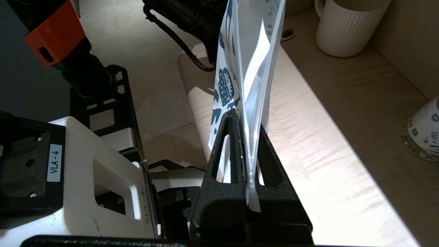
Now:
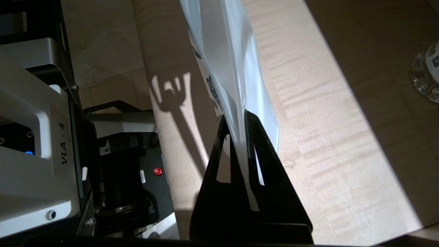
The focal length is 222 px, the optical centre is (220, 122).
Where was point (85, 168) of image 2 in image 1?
[159, 225]
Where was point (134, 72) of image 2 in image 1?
[173, 132]
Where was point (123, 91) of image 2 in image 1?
[165, 149]
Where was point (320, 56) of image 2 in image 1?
[329, 130]
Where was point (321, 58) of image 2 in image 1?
[330, 132]
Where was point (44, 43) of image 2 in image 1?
[126, 131]
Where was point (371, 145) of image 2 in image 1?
[379, 197]
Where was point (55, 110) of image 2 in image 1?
[138, 182]
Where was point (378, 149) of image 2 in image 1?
[384, 199]
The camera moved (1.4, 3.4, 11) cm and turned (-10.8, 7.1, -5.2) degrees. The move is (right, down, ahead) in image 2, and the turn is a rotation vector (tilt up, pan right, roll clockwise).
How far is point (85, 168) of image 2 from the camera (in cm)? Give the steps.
Match in image 1: (159, 225)
Lens distortion: small
Without the rotation = (159, 225) rotated by (10.8, -7.1, 5.2) degrees = (126, 174)
Shift in x = 126 - 85 = 41 px
Pixels from centre = 126 - 220 = -94 px
Depth = (focal length * move right - pixels from centre * move ahead) / shift = (222 * 1.4 - (-94) * 11) / 41 = (310.8 - (-1034)) / 41 = 1344.8 / 41 = 32.8 cm
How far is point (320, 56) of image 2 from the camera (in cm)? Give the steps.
Match in image 1: (329, 130)
Lens distortion: small
Without the rotation = (329, 130) rotated by (10.8, -7.1, 5.2) degrees = (298, 97)
Shift in y = 97 - 56 = 41 px
Pixels from centre = 97 - 122 = -25 px
Depth = (focal length * move down - pixels from centre * move ahead) / shift = (222 * 3.4 - (-25) * 11) / 41 = (754.8 - (-275)) / 41 = 1029.8 / 41 = 25.1 cm
